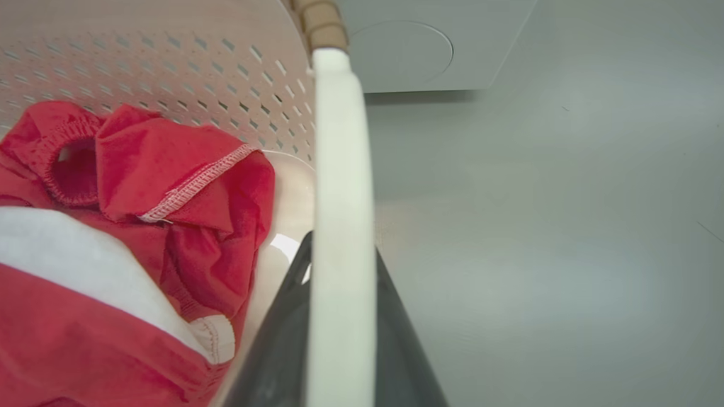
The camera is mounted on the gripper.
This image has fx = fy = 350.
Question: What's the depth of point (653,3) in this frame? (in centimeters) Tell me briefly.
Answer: The camera is separated from point (653,3) by 24.9 centimeters.

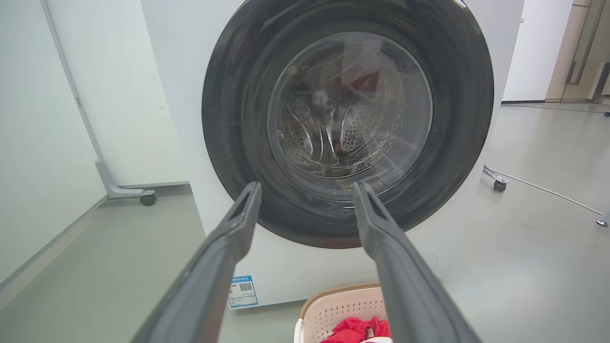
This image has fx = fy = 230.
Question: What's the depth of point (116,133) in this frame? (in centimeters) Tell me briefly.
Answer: The camera is separated from point (116,133) by 106.0 centimeters.

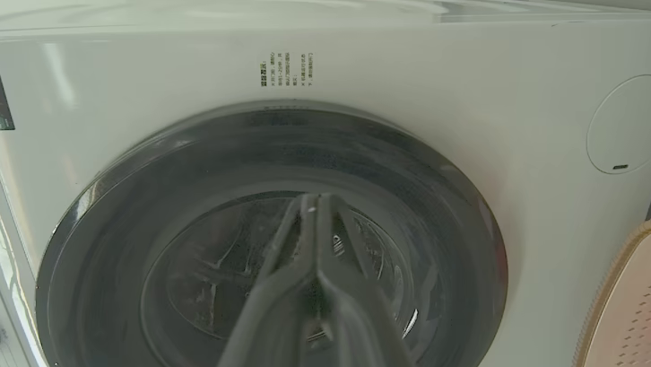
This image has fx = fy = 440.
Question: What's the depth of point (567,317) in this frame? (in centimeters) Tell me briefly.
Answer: The camera is separated from point (567,317) by 56.2 centimeters.

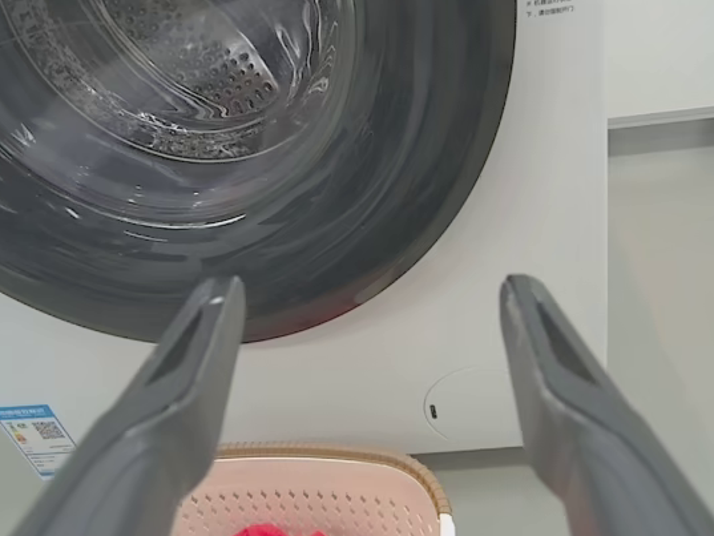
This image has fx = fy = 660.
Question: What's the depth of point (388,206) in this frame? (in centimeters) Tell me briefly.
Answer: The camera is separated from point (388,206) by 46.8 centimeters.

